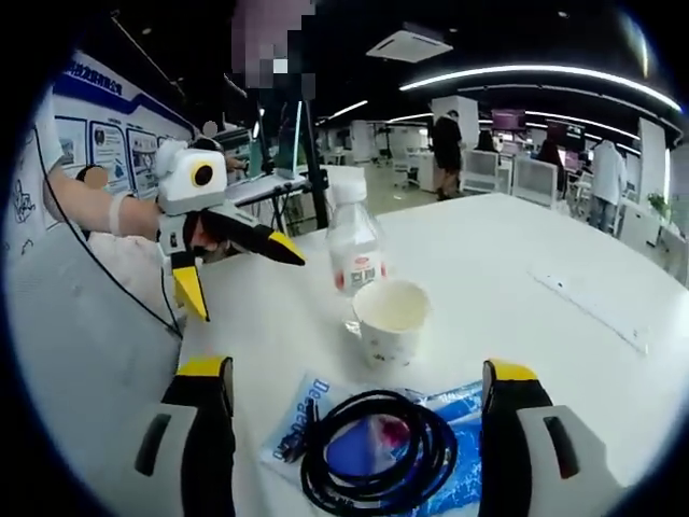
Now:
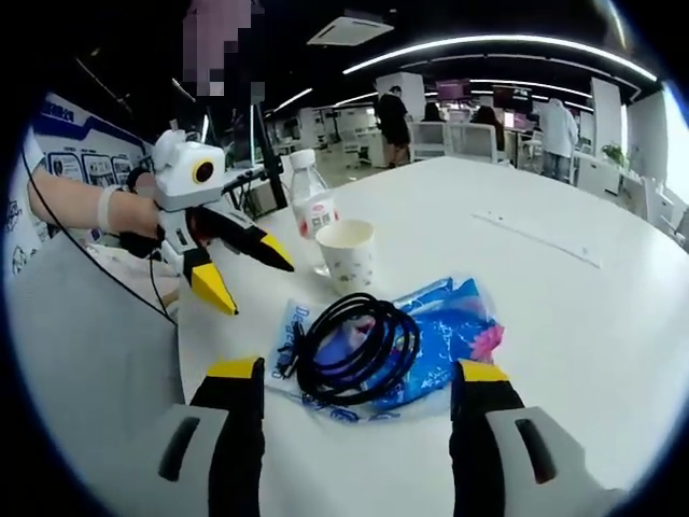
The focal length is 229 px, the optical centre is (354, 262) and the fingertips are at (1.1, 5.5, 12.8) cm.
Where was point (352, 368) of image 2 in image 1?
[371, 487]
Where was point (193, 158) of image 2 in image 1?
[191, 163]
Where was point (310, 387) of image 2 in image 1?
[318, 486]
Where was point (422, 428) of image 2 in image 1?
out of view
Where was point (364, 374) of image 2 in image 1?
[384, 494]
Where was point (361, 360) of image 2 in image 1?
[382, 482]
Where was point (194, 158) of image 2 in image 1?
[192, 163]
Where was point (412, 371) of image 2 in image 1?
[438, 490]
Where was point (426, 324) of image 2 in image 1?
[467, 436]
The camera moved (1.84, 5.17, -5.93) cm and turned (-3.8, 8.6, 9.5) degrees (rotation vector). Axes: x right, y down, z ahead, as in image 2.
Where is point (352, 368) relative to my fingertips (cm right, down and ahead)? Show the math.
In image 1: (371, 487)
Lens distortion: too large to triangulate
Depth ≈ 15.8 cm
Right of the camera ≈ -0.2 cm
Down from the camera ≈ 8.0 cm
From the fingertips = (right, down, depth) − fingertips = (-0.2, 8.0, 15.8) − (1.1, 5.5, 12.8) = (-1.3, 2.5, 3.0) cm
Between the fingers? no
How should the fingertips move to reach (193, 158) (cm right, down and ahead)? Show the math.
In image 1: (191, 163)
Lens distortion: too large to triangulate
Depth ≈ 15.8 cm
Right of the camera ≈ -15.2 cm
Down from the camera ≈ -9.7 cm
From the fingertips = (right, down, depth) − fingertips = (-15.2, -9.7, 15.8) − (1.1, 5.5, 12.8) = (-16.3, -15.2, 3.0) cm
Between the fingers? no
